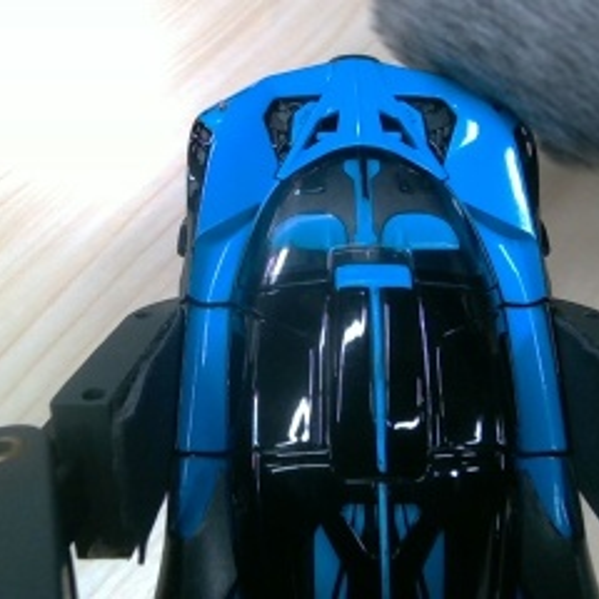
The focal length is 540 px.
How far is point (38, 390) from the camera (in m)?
0.163
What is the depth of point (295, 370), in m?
0.075
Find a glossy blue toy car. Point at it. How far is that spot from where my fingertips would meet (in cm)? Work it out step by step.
Where the fingertips would meet: at (356, 335), depth ≈ 11.4 cm
Glossy blue toy car: at (373, 480), depth ≈ 6.8 cm
Ahead = object depth - fingertip depth = 6.8 - 11.4 = -4.6 cm
Right of the fingertips ≈ -0.2 cm
Down from the fingertips ≈ 1.5 cm
Total distance = sqrt(ahead^2 + right^2 + down^2) = sqrt((-4.6)^2 + (-0.2)^2 + 1.5^2) = 4.8 cm
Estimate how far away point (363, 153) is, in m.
0.092
